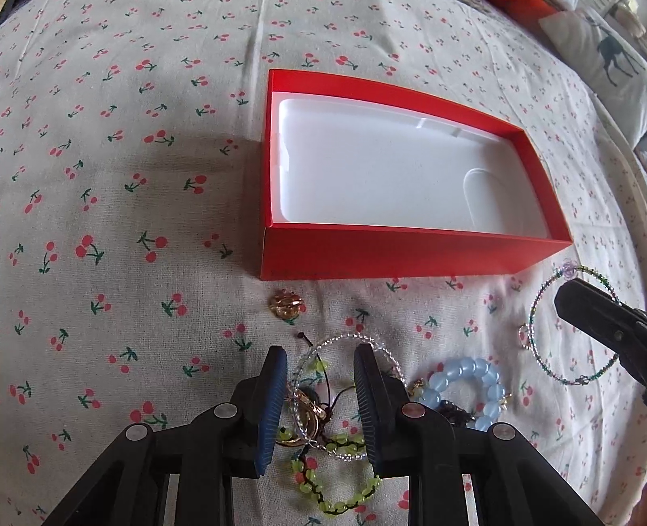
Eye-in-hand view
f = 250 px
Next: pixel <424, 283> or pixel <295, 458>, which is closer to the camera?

Pixel <295, 458> is nearer.

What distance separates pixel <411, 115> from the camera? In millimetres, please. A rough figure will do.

The depth is 154 mm.

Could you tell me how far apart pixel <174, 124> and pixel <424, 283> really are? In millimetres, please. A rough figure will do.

approx 179 mm

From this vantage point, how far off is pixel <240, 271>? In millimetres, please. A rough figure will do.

The depth is 142 mm.

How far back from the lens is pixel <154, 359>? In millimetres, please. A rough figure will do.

I'd say 117 mm.

